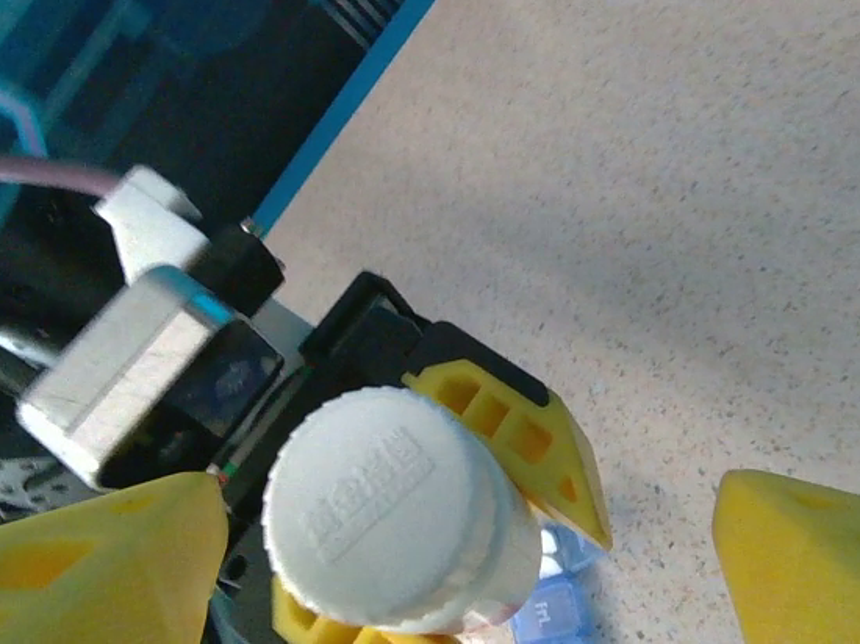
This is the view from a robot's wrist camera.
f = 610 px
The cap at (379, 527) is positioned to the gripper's left.
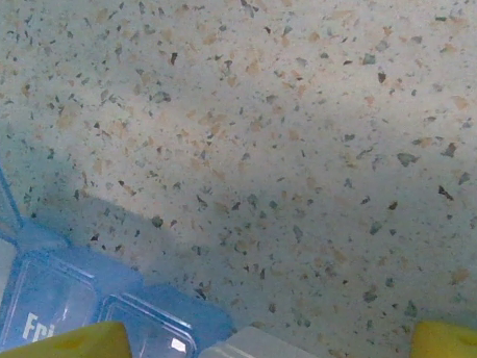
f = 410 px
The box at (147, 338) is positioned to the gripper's left.
